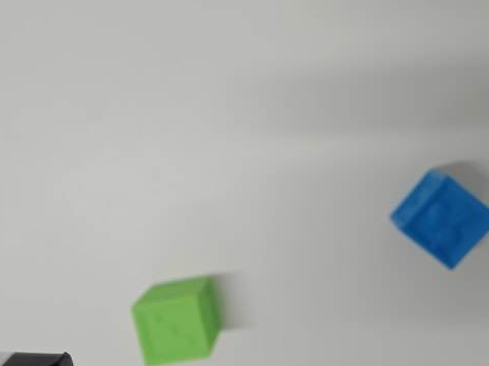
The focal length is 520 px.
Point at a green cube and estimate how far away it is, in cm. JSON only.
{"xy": [176, 322], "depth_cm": 42.3}
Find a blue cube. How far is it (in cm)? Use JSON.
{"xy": [445, 217], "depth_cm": 39.9}
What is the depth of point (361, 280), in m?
0.464
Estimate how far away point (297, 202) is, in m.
0.451
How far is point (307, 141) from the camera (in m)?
0.440
